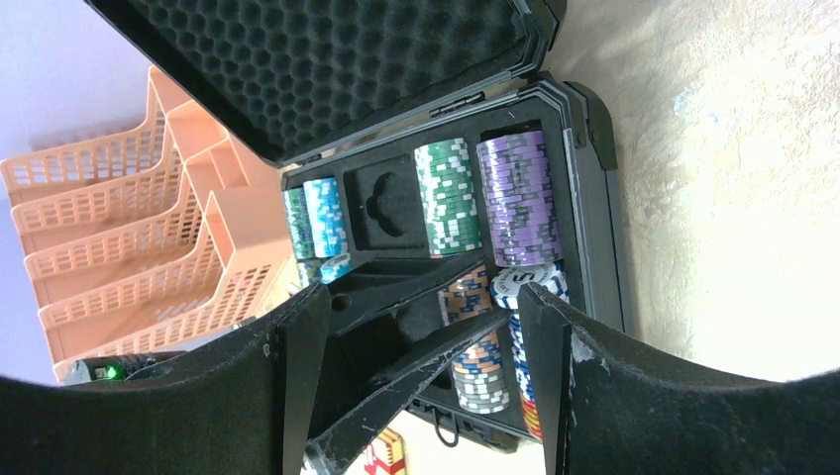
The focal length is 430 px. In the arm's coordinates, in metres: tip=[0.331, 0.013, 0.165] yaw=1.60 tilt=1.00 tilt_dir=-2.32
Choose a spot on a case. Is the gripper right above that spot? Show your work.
Case: at (313, 73)
Where the gripper would land: (577, 238)
Error right in the image ≈ -0.209 m
Error up in the image ≈ 0.094 m
Image right, in the arm's axes = (cos(yaw), sin(yaw)) = (cos(1.60), sin(1.60)) = (-0.029, 1.000)
Image up, in the arm's axes = (-sin(yaw), cos(yaw)) = (-1.000, -0.029)
Move = error right * image right + error up * image up = -0.209 * (-0.029, 1.000) + 0.094 * (-1.000, -0.029) = (-0.088, -0.212) m
Target = tip + move = (0.331, 0.013) + (-0.088, -0.212) = (0.243, -0.199) m
Distance to move = sqrt((-0.088)^2 + (-0.212)^2) = 0.230 m
Lined up (within 0.02 m)? 0.230 >= 0.02, so no
